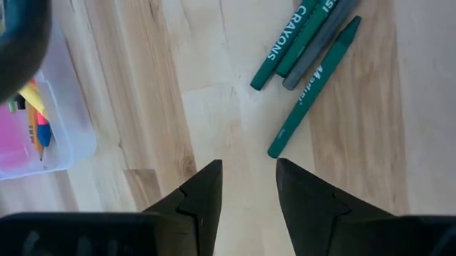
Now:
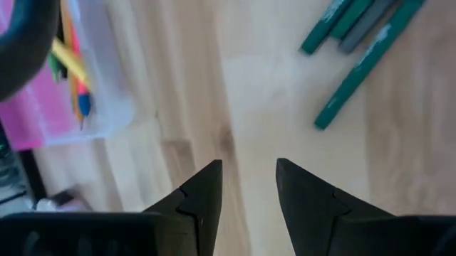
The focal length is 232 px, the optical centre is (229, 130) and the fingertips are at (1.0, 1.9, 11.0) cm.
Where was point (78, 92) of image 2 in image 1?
[37, 122]
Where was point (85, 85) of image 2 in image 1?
[44, 116]
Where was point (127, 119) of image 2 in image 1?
[90, 150]
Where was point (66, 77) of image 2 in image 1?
[24, 106]
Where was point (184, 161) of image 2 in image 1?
[150, 189]
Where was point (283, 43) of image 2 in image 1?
[236, 77]
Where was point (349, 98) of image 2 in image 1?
[297, 129]
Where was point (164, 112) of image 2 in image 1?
[127, 141]
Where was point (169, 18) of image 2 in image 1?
[129, 50]
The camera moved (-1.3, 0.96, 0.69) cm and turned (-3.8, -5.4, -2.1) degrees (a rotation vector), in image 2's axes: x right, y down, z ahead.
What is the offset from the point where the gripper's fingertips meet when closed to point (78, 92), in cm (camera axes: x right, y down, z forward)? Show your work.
In image 1: (37, 122)
Lens distortion: small
Corrected for the turn = (37, 122) rotated by (3.8, 5.4, 2.1) degrees = (71, 101)
Shift in y = 101 - 92 = 9 px, too small to triangulate
Estimated depth ≈ 24.5 cm
Right of the camera ≈ -16.1 cm
Down from the camera ≈ -4.1 cm
Offset = (right, down, depth) - fingertips = (-16.1, -4.1, 24.5) - (1.0, 1.9, 11.0) = (-17.1, -6.0, 13.5) cm
Is that point where the fingertips would close? no
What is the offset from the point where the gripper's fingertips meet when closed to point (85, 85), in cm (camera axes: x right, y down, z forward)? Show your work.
In image 1: (44, 116)
Lens distortion: small
Corrected for the turn = (44, 116) rotated by (3.8, 5.4, 2.1) degrees = (77, 96)
Shift in y = 96 - 85 = 11 px
Pixels from centre = 96 - 130 = -34 px
Depth = (focal length * move down - pixels from centre * move ahead) / shift = (232 * 0.96 - (-34) * 0.69) / 11 = (222.72 - (-23.46)) / 11 = 246.18 / 11 = 22.4 cm
Right of the camera = (x - centre x) * depth / focal length = (85 - 229) * 22.4 / 232 = -13.9 cm
Down from the camera = (y - centre y) * depth / focal length = (85 - 130) * 22.4 / 232 = -4.3 cm
Offset = (right, down, depth) - fingertips = (-13.9, -4.3, 22.4) - (1.0, 1.9, 11.0) = (-14.9, -6.2, 11.4) cm
Is that point where the fingertips would close? no
